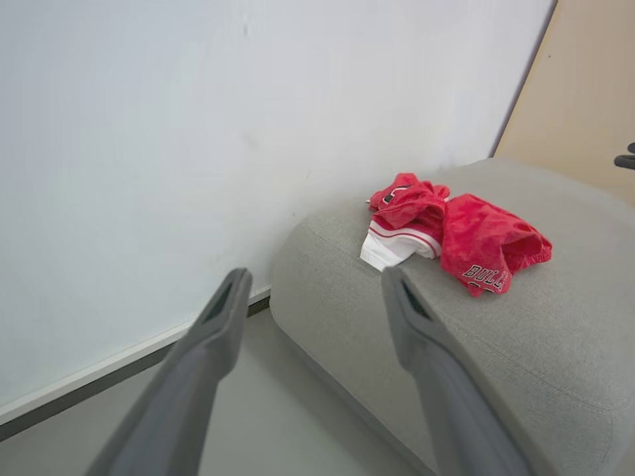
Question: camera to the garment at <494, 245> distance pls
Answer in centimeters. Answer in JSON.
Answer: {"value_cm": 38.9}

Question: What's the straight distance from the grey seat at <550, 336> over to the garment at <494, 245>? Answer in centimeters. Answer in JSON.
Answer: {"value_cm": 13.8}

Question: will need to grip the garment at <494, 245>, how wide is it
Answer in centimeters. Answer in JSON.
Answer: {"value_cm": 13.2}

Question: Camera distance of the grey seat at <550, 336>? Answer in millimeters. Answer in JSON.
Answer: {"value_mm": 396}

